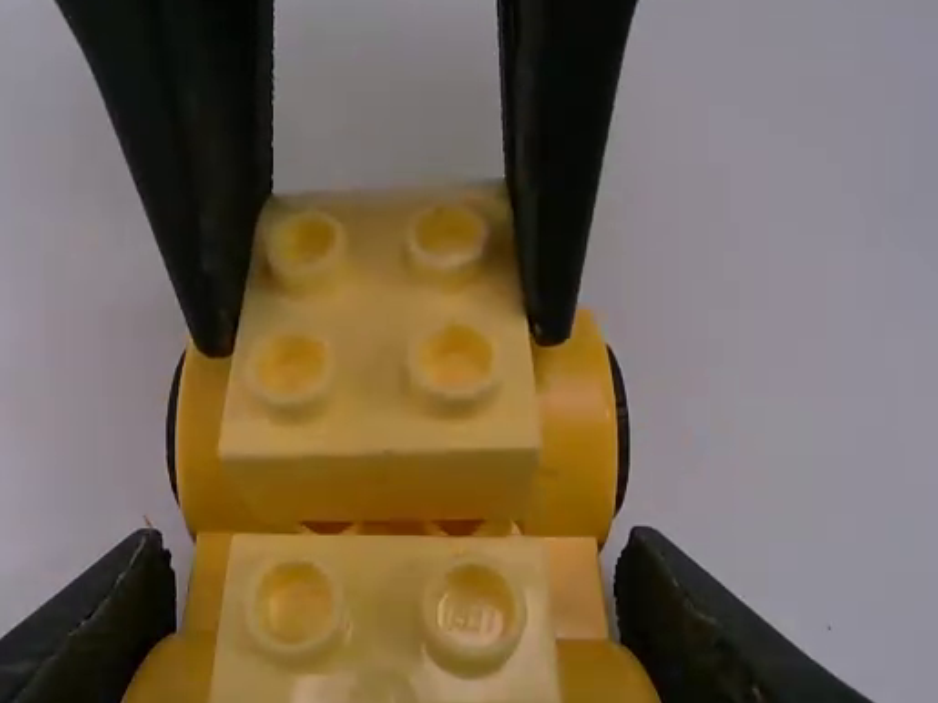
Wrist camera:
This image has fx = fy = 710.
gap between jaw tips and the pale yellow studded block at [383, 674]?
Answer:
Around 3.3 cm to the pale yellow studded block at [383, 674].
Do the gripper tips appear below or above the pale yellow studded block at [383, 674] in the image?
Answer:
The gripper tips appear above the pale yellow studded block at [383, 674] in the image.
